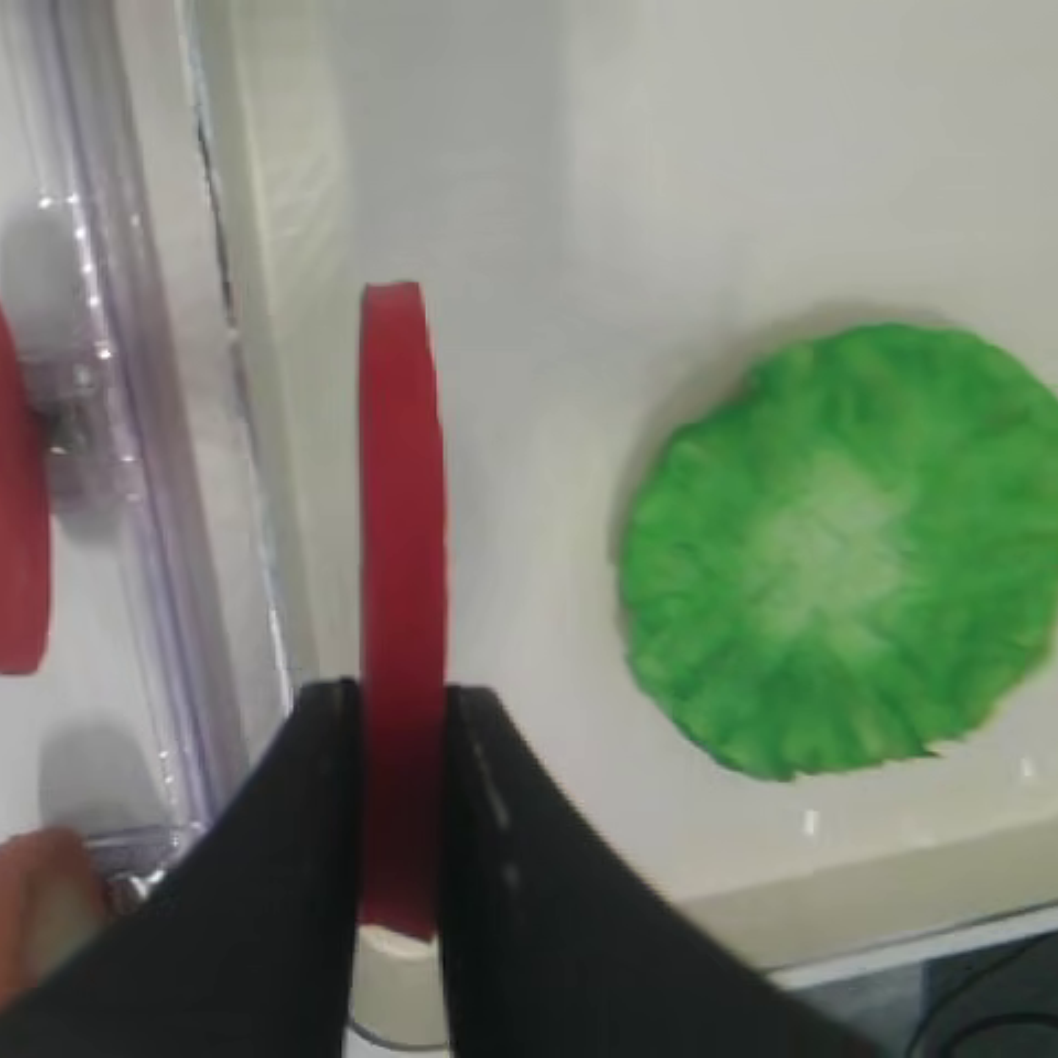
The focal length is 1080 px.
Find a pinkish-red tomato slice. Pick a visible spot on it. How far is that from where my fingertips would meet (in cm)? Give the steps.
Where the fingertips would meet: pixel (401, 729), depth ≈ 12.1 cm
Pinkish-red tomato slice: pixel (402, 532), depth ≈ 10.7 cm
Forward = object depth − fingertip depth = 10.7 − 12.1 = -1.4 cm
Right of the fingertips ≈ 0.0 cm
Down from the fingertips ≈ -2.3 cm
Total distance = √(forward² + right² + down²) = √((-1.4)² + 0.0² + (-2.3)²) = 2.7 cm
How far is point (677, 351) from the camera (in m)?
0.261
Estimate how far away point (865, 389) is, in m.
0.253
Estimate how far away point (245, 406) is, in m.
0.249
